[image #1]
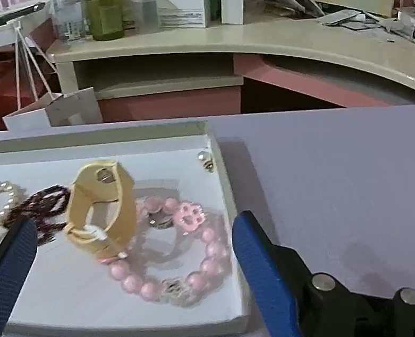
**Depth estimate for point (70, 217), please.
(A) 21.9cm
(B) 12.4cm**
A

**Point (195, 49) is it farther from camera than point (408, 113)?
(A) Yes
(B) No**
A

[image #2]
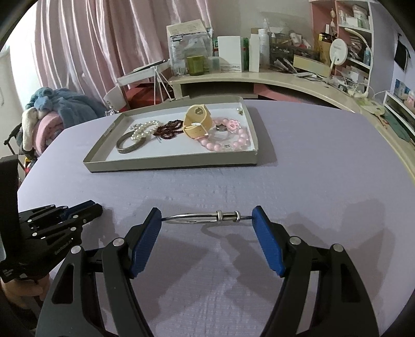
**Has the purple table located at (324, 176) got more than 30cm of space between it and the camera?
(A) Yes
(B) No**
B

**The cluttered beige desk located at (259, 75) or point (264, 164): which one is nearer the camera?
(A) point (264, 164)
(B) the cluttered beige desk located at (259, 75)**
A

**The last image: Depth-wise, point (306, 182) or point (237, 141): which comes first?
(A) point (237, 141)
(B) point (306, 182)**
B

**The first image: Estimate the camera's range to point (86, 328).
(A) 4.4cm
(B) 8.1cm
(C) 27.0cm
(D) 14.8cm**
D

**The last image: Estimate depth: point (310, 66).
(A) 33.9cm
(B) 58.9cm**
B

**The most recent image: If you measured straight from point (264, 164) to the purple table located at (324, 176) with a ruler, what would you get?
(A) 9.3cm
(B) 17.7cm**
A

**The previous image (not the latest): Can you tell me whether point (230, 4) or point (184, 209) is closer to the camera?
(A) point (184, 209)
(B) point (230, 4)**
A

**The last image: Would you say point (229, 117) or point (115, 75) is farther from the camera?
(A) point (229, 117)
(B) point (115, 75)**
B

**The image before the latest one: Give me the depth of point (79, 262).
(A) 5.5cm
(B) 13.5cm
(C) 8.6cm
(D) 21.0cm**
D

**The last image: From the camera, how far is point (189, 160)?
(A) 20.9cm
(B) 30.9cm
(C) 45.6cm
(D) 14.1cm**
A

